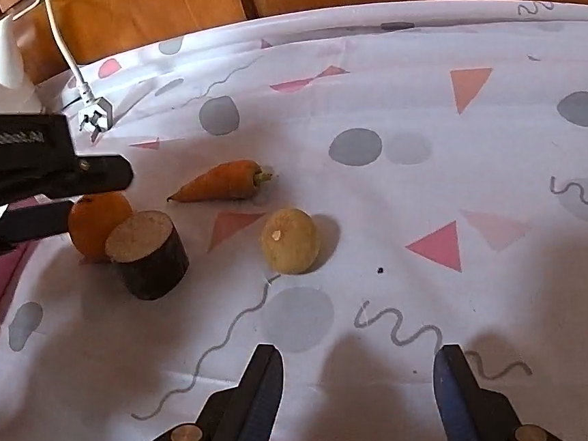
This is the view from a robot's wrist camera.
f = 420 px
relative to the dark chunk, is the round tan fruit located at column 292, row 241 left or right in the picture? Answer: Right
Looking at this image, is the orange located at column 97, row 224 placed to the right or the left of the round tan fruit located at column 292, row 241? Answer: Left
Is the round tan fruit located at column 292, row 241 narrow enough to fit in a gripper that opens to 0.61in? Answer: Nope
